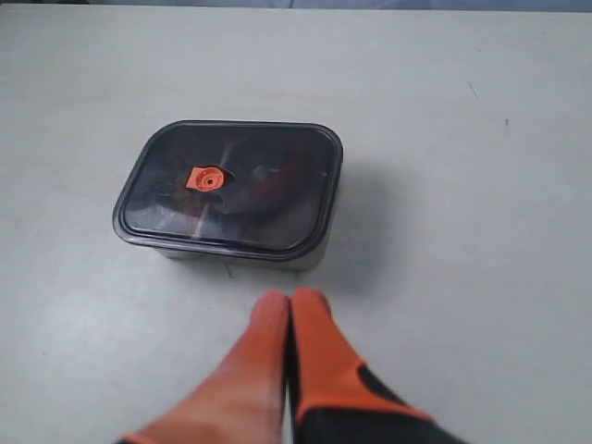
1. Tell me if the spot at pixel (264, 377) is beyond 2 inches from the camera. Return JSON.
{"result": true}
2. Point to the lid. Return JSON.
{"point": [269, 157]}
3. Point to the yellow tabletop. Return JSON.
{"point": null}
